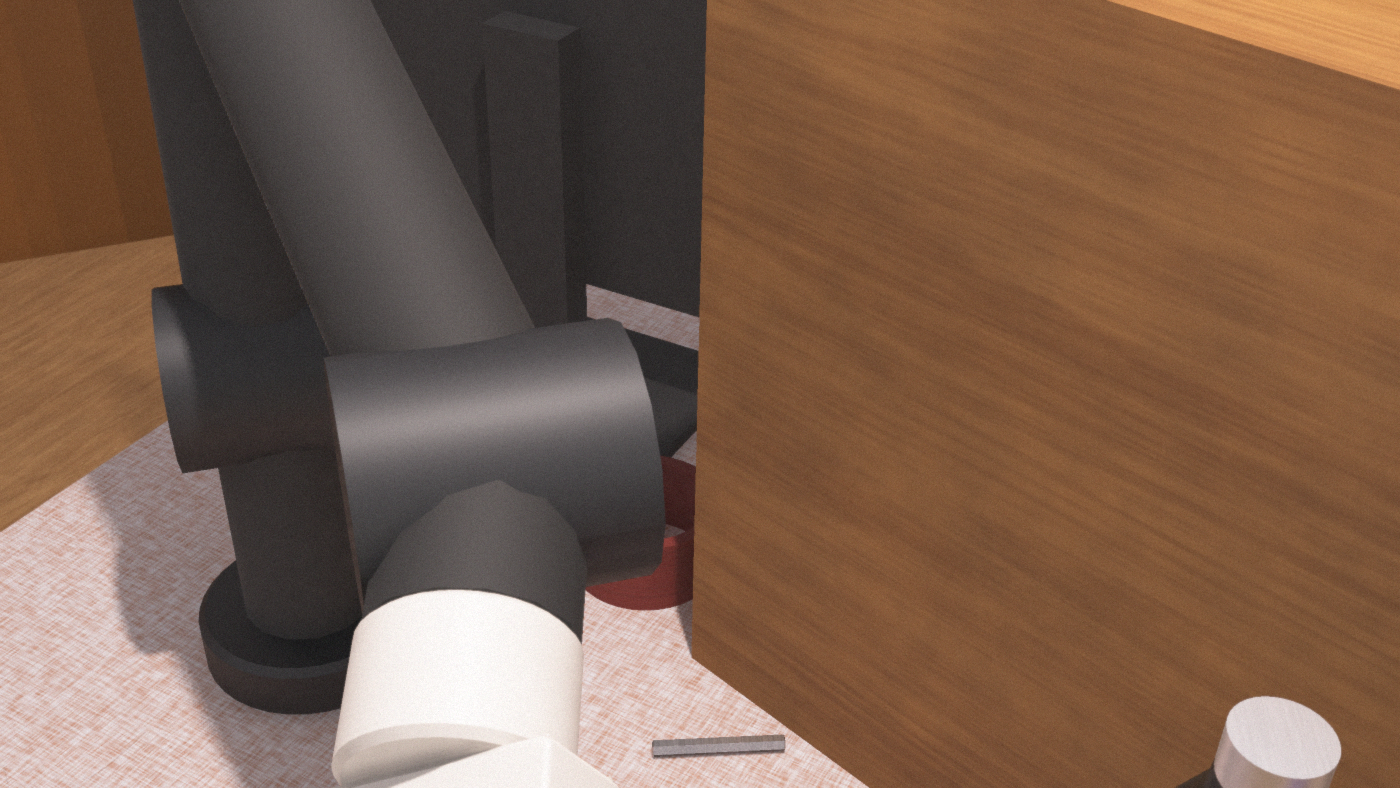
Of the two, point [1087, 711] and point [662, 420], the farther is point [662, 420].
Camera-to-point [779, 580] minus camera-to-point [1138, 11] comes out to 27.4 centimetres.
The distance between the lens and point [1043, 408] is 60.9 centimetres.
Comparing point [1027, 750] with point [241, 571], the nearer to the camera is point [1027, 750].
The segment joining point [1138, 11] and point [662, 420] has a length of 58.9 centimetres.
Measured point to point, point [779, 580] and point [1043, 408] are 22.0 centimetres apart.
